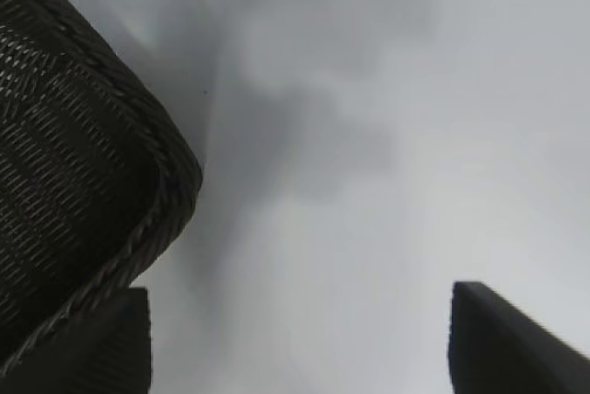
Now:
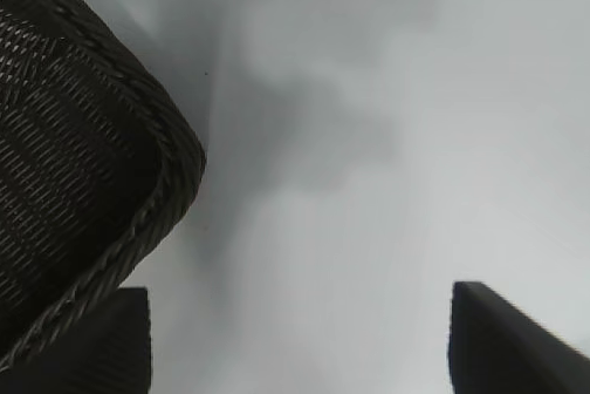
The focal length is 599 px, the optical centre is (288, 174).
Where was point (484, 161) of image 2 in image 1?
[481, 172]
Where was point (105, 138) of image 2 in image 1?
[102, 151]
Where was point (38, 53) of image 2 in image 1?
[38, 68]
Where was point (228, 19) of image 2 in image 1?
[226, 32]
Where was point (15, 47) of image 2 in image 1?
[16, 62]
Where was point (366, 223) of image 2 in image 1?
[363, 235]
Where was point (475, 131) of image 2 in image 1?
[473, 143]
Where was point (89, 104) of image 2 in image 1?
[86, 118]
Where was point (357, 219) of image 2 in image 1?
[354, 232]
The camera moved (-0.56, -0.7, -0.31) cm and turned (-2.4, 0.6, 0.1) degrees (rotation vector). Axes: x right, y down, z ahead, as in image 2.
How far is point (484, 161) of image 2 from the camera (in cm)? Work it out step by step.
Match in image 1: (481, 172)
Lens distortion: small
With the camera's turn undone = (481, 172) rotated by (2.4, -0.6, -0.1) degrees = (474, 147)
Disparity in y = 147 - 161 = -14 px
Pixels from centre = 147 - 174 = -27 px
Depth = (focal length * move down - pixels from centre * move ahead) / disparity = (599 * (-0.7) - (-27) * (-0.31)) / (-14) = (-419.3 - 8.37) / (-14) = -427.67 / (-14) = 30.5 cm
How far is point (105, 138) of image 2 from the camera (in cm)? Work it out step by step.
Match in image 1: (102, 151)
Lens distortion: small
With the camera's turn undone = (102, 151) rotated by (2.4, -0.6, -0.1) degrees = (95, 126)
Disparity in y = 126 - 138 = -12 px
Pixels from centre = 126 - 174 = -48 px
Depth = (focal length * move down - pixels from centre * move ahead) / disparity = (599 * (-0.7) - (-48) * (-0.31)) / (-12) = (-419.3 - 14.88) / (-12) = -434.18 / (-12) = 36.2 cm
